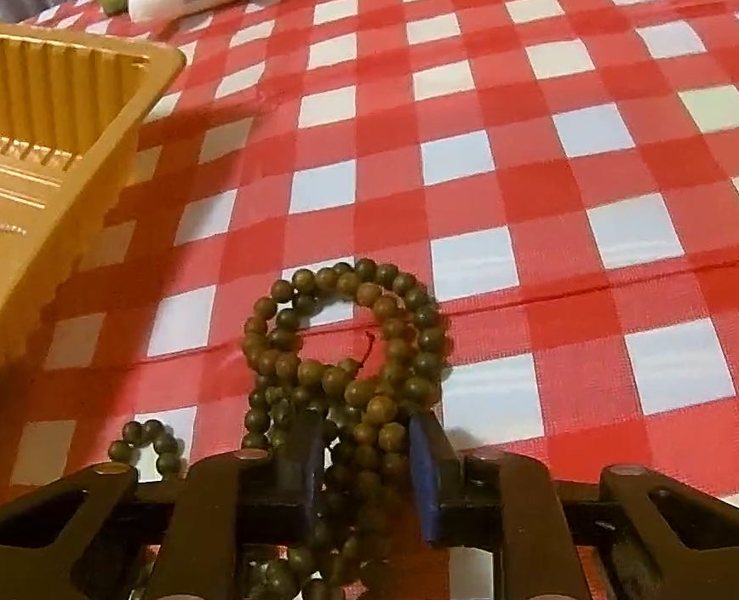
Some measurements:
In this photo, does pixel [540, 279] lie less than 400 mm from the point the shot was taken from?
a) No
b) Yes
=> b)
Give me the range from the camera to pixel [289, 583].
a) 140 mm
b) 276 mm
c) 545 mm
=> a)
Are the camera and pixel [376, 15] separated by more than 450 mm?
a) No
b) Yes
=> a)
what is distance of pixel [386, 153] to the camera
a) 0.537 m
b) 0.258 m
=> b)
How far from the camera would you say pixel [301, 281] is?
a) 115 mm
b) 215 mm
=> b)
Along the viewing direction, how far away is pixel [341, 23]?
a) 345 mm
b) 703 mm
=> a)
